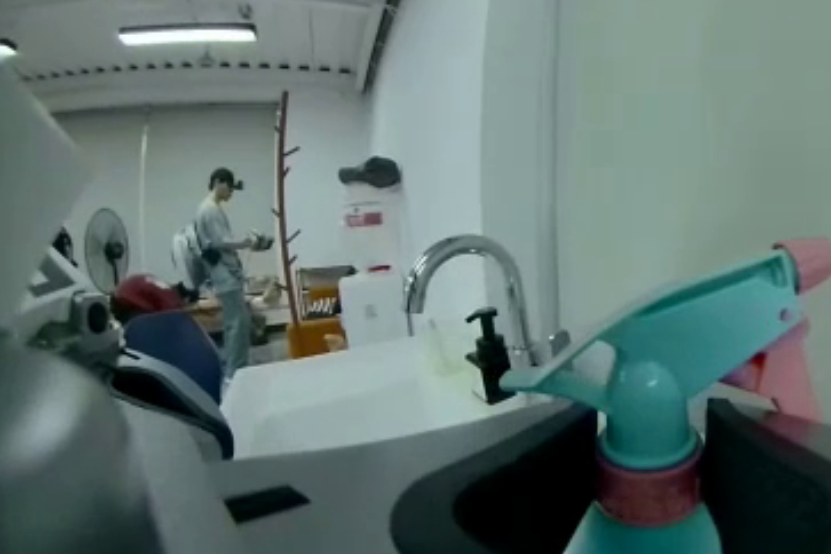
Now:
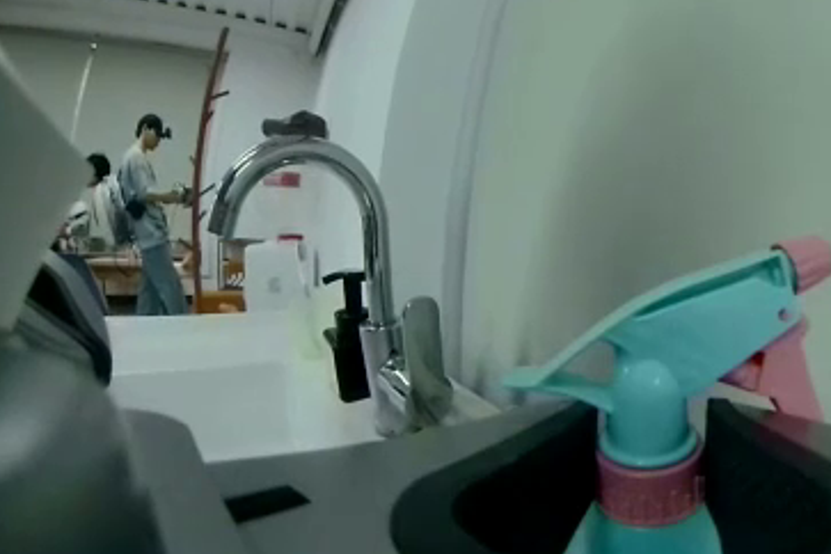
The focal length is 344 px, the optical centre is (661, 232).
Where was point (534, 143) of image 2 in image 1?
[605, 192]
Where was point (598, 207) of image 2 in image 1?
[663, 245]
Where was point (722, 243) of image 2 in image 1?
hidden
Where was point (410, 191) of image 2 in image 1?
[507, 235]
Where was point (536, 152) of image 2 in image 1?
[608, 200]
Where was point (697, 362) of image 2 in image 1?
moved
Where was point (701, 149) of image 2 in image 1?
[736, 204]
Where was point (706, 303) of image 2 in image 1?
moved
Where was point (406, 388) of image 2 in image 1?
hidden
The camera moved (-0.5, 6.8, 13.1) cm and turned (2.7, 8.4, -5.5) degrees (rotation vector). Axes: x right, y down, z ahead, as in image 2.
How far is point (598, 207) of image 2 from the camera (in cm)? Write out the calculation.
In image 1: (663, 245)
Lens distortion: small
Without the rotation = (663, 245) rotated by (-2.7, -8.4, 5.5) degrees = (610, 259)
Disparity in y = 259 - 207 = 52 px
Pixels from centre = 259 - 232 = 27 px
Depth = (focal length * move down - pixels from centre * move ahead) / disparity = (344 * 6.8 - 27 * 13.1) / 52 = (2339.2 - 353.7) / 52 = 1985.5 / 52 = 38.2 cm
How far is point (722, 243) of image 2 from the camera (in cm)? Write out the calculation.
In image 1: hidden, so can't triangulate
Depth ≈ 30.5 cm
